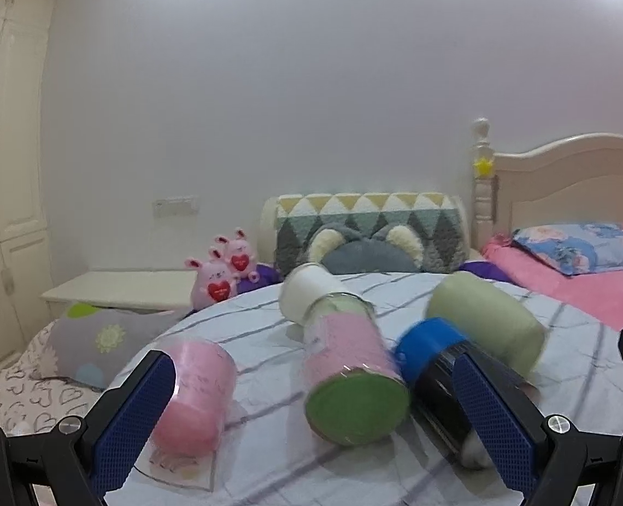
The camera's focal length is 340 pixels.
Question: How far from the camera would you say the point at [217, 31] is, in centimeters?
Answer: 115.8 cm

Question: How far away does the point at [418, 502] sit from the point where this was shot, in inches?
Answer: 5.7 in

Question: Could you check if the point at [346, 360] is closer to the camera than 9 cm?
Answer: no

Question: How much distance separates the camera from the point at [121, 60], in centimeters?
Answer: 122.6 cm

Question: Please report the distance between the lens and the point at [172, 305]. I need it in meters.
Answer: 1.099 m

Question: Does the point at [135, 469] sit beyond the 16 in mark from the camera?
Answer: no

